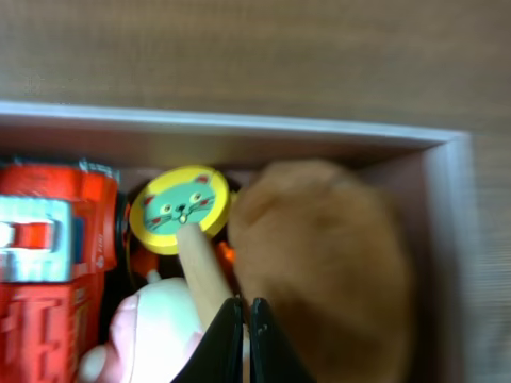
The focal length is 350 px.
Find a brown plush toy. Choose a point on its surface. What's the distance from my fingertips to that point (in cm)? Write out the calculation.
Where the fingertips would meet: pixel (247, 314), depth ≈ 9.5 cm
Brown plush toy: pixel (320, 262), depth ≈ 12.0 cm
Forward = object depth - fingertip depth = 12.0 - 9.5 = 2.5 cm
Right of the fingertips ≈ 2.5 cm
Down from the fingertips ≈ -0.9 cm
Straight-line distance = sqrt(forward^2 + right^2 + down^2) = sqrt(2.5^2 + 2.5^2 + (-0.9)^2) = 3.6 cm
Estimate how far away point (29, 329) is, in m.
0.111
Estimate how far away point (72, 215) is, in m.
0.125
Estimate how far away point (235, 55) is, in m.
0.205
